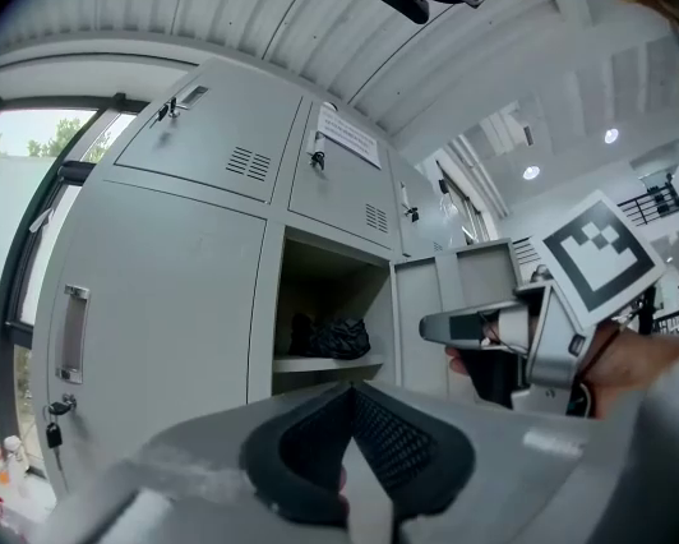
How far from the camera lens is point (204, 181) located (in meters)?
0.243

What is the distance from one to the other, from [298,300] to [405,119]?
67.99 inches

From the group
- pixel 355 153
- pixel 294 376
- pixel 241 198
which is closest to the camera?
pixel 241 198

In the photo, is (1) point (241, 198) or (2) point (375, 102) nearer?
(1) point (241, 198)

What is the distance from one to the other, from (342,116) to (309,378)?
2.896 feet

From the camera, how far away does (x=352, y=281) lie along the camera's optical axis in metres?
0.565

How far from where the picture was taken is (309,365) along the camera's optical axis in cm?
30.7

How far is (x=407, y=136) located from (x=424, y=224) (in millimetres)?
1283

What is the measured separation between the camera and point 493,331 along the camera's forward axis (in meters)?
0.108

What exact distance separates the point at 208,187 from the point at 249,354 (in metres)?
0.246

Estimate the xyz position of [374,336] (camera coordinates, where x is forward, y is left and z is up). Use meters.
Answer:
(0.443, -0.084, -0.155)

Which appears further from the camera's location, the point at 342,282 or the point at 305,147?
the point at 342,282

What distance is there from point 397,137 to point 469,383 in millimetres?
1844

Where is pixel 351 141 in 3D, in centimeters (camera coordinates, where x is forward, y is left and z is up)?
(49.3, -3.3, 37.5)

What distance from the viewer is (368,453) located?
78mm

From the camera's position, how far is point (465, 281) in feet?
1.089

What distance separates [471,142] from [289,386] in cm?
513.6

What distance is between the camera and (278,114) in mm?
370

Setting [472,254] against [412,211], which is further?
[412,211]

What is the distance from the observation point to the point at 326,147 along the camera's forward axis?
0.422 metres

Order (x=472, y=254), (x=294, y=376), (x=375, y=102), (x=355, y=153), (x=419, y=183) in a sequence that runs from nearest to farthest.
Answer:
(x=472, y=254)
(x=355, y=153)
(x=294, y=376)
(x=419, y=183)
(x=375, y=102)

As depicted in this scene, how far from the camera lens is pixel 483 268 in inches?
12.59

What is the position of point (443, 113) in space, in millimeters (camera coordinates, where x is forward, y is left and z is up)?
(1097, -760, 1192)
